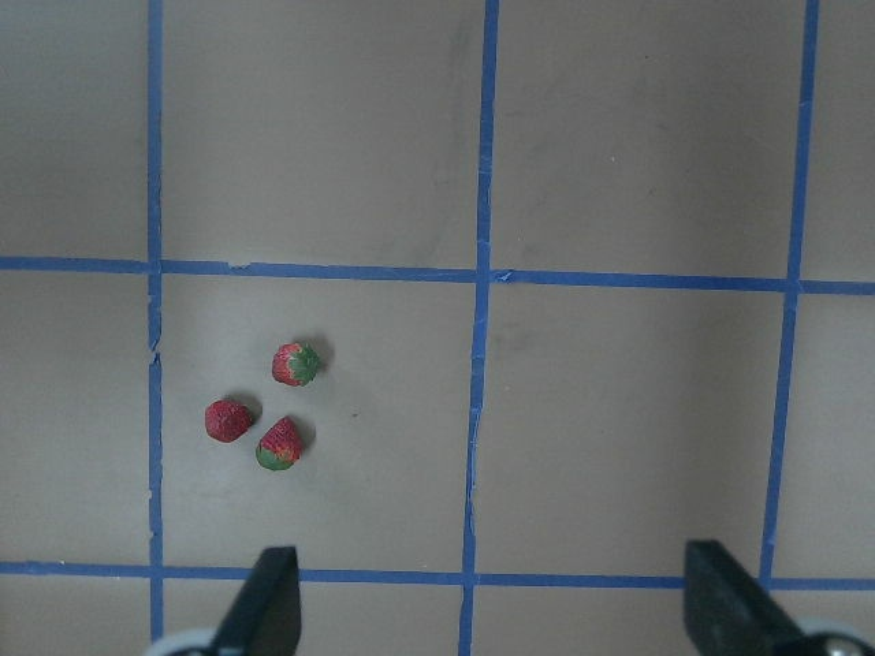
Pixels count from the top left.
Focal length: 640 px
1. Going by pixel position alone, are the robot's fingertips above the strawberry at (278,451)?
No.
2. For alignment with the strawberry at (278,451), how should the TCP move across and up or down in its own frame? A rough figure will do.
The gripper should go 13 centimeters to the left and 6 centimeters down.
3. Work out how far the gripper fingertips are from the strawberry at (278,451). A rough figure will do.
Close to 32 centimeters.
